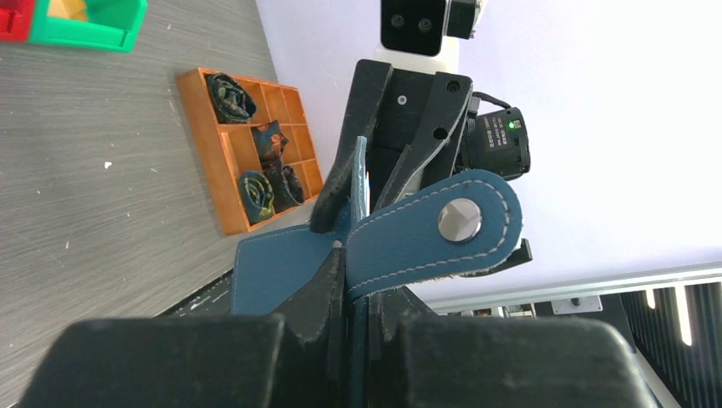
<question>How far does the camera sit from point (630, 110) in centimeters? Answer in JSON.</question>
<answer>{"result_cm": 74.4}</answer>
<question>From this vantage point, how far off is point (294, 166) in centimeters? Answer in JSON.</question>
<answer>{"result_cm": 79.3}</answer>
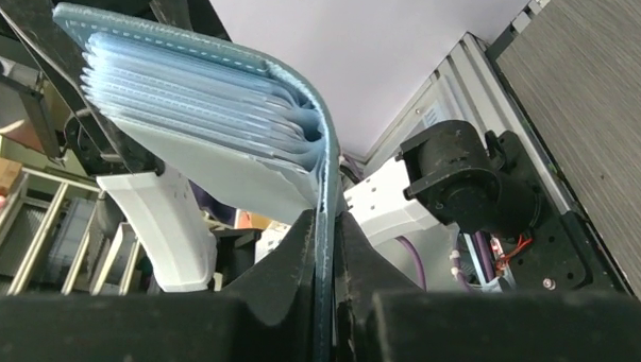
<question>How far does the camera sit from point (603, 137) in centimeters? Answer in JSON.</question>
<answer>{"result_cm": 41.6}</answer>
<question>From this vantage point, how far off is point (183, 231) in centimeters? Answer in JSON.</question>
<answer>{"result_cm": 42.0}</answer>
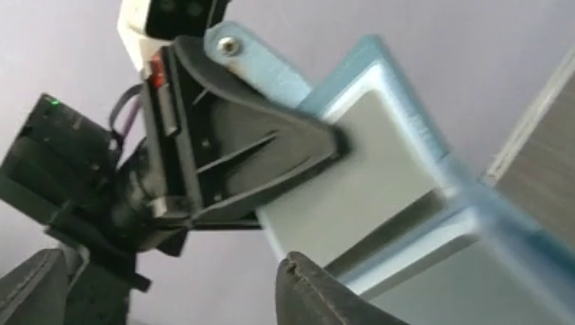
<question>How far does the camera sit from point (335, 92) in centimeters? Answer in JSON.</question>
<answer>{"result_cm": 26.3}</answer>
<question>From this vantage point, how far off is point (521, 7) in centimeters? Answer in JSON.</question>
<answer>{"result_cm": 74.1}</answer>
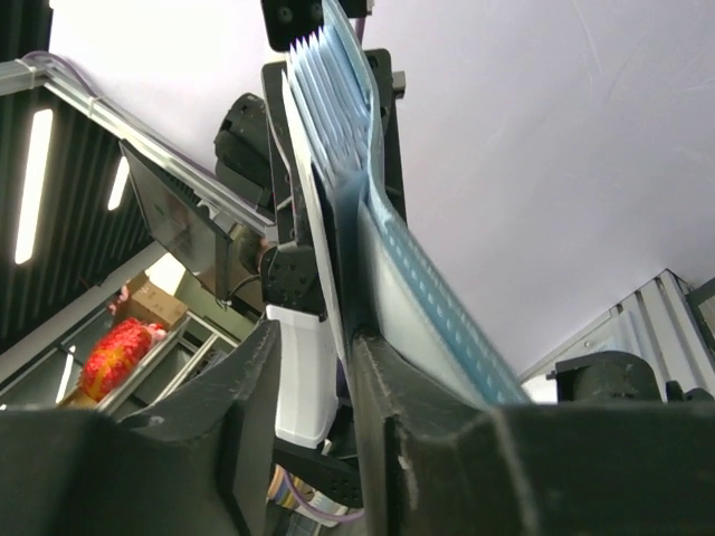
<question>How far does the camera sit from point (25, 35) in centimeters? Answer in JSON.</question>
<answer>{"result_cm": 215.2}</answer>
<question>From this vantage point, how far off is point (465, 197) in centimeters? Answer in JSON.</question>
<answer>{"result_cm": 67.3}</answer>
